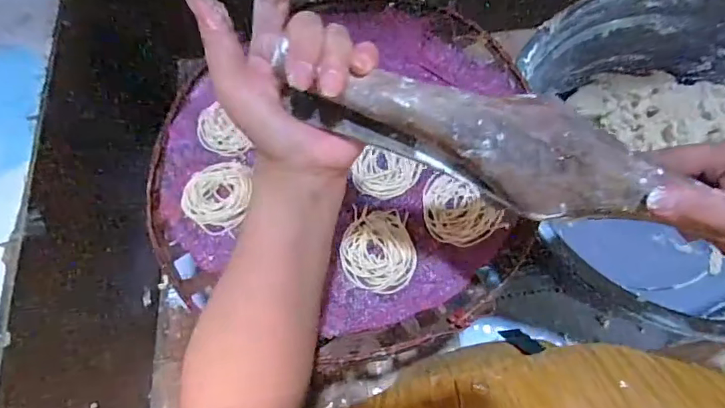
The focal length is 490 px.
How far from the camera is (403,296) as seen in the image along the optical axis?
1.412ft

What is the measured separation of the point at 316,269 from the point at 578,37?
470 mm

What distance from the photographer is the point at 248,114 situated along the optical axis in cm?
29.2

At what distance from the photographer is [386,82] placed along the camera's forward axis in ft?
0.906

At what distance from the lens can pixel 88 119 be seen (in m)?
0.557

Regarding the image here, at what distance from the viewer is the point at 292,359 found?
321mm

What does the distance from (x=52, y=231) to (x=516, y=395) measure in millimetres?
450

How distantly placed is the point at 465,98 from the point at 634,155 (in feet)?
0.338

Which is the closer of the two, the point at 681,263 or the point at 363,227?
the point at 363,227

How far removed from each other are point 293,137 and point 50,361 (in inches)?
14.13

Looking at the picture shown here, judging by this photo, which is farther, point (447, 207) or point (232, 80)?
point (447, 207)

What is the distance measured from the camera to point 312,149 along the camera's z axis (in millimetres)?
298

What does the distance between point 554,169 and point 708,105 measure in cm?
47.0

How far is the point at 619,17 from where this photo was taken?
591mm

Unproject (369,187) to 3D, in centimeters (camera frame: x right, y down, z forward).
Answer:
(0.8, -1.6, 47.5)

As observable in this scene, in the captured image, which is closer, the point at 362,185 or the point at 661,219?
the point at 661,219

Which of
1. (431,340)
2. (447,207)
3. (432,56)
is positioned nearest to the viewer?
(431,340)

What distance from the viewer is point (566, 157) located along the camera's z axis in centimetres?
26.6

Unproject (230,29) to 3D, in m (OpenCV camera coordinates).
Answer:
(-0.070, -0.094, 0.282)

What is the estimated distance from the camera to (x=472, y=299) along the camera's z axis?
0.423m

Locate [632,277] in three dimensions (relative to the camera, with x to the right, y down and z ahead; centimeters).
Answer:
(35.8, 9.7, 61.8)

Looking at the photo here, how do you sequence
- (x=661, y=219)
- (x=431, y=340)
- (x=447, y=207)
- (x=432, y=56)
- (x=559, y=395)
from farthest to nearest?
(x=432, y=56), (x=447, y=207), (x=431, y=340), (x=559, y=395), (x=661, y=219)

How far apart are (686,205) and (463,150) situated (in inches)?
5.04
